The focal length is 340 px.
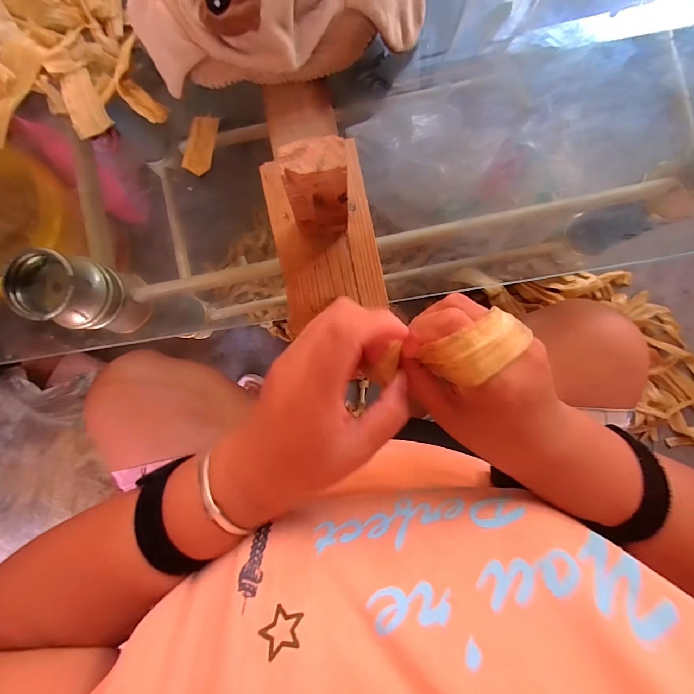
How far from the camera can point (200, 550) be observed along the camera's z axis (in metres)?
0.206

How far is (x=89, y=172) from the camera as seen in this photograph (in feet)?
1.431

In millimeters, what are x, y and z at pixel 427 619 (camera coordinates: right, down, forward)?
(42, 141, 178)

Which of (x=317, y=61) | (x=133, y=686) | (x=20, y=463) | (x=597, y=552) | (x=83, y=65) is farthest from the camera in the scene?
(x=20, y=463)

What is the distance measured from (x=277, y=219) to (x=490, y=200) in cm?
45.6

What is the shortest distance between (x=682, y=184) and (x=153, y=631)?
2.161 feet

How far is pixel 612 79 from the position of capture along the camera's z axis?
1.110ft

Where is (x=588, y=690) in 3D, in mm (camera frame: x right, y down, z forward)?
(106, 150, 150)

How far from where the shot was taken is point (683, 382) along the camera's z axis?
761mm

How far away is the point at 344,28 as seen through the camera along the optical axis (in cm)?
28.8

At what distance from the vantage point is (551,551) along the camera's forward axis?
19.8cm

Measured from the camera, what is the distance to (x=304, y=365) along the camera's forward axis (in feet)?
0.577

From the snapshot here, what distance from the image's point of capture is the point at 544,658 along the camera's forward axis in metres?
0.161

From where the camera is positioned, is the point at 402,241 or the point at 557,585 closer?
the point at 557,585

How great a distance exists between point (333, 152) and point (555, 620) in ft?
0.925

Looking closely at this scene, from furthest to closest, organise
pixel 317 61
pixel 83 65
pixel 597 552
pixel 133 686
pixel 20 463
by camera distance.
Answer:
1. pixel 20 463
2. pixel 83 65
3. pixel 317 61
4. pixel 597 552
5. pixel 133 686

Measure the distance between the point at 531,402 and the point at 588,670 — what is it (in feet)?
0.396

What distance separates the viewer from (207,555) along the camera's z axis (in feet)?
0.685

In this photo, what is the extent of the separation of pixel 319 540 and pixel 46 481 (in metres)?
0.592

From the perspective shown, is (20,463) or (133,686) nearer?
(133,686)

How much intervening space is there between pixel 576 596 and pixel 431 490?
0.362ft

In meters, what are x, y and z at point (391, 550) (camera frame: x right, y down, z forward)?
(0.028, 0.126, 0.212)

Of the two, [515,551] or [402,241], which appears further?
[402,241]
